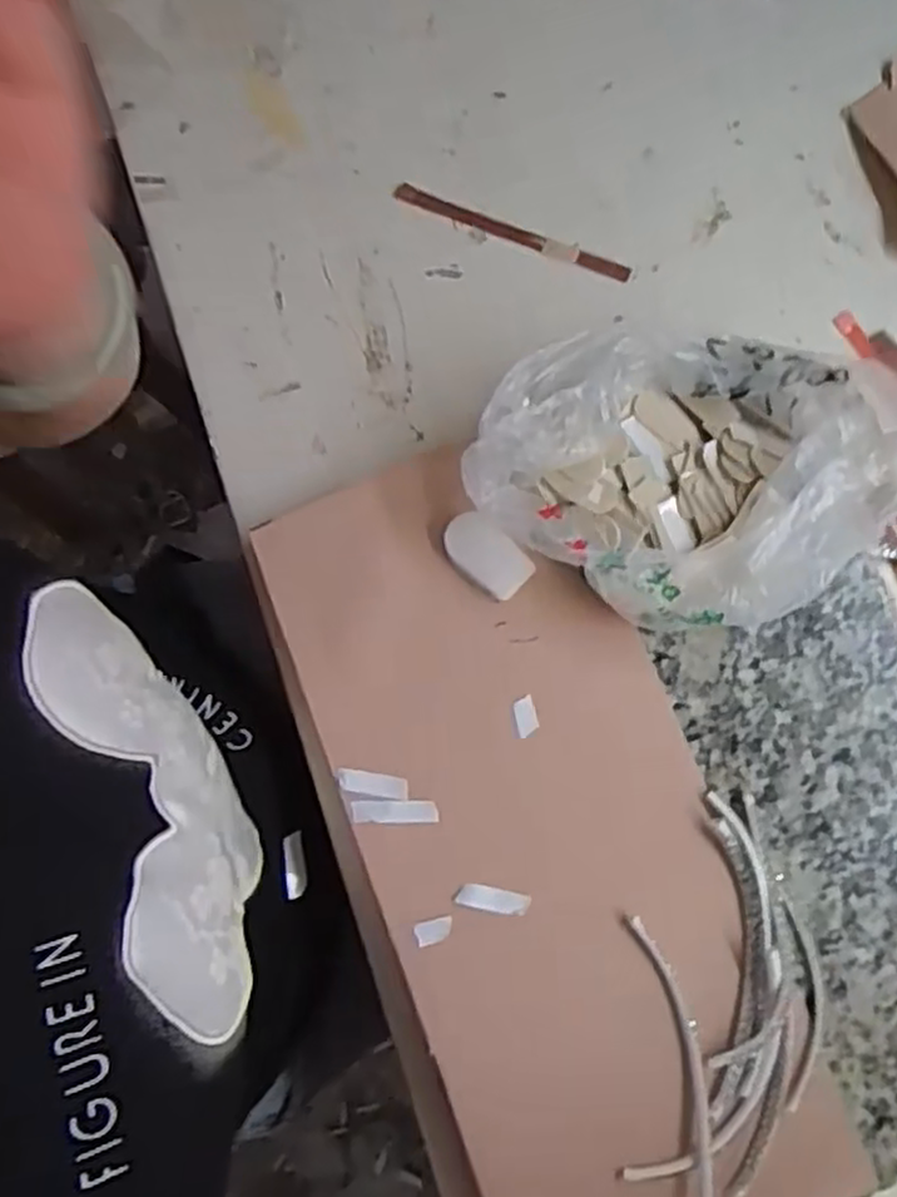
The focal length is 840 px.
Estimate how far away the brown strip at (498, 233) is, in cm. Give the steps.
Edge pixels: (394, 190), (631, 276)
Real size ~ 14.1 cm
Size in pixels = sqrt((631 - 394)**2 + (276 - 190)**2) = 252 px
Depth = focal length * real size / size in pixels = 840 * 14.1 / 252 = 47.0 cm
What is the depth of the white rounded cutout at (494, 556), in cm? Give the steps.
Edge pixels: (448, 523), (521, 588)
Real size ~ 4.7 cm
Size in pixels = sqrt((521 - 448)**2 + (588 - 523)**2) = 98 px
Depth = focal length * real size / size in pixels = 840 * 4.7 / 98 = 40.3 cm
